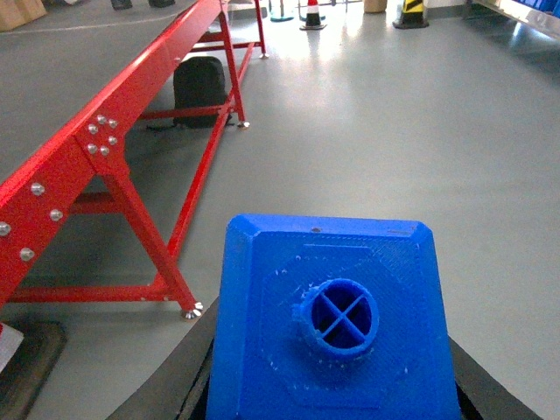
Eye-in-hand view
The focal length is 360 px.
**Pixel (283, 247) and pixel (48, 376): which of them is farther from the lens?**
Pixel (48, 376)

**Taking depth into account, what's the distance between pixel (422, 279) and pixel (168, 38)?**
50.0 inches

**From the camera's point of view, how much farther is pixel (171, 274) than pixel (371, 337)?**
40.7 inches

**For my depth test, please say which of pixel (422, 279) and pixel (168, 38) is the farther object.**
Pixel (168, 38)

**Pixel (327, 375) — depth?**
2.5 inches

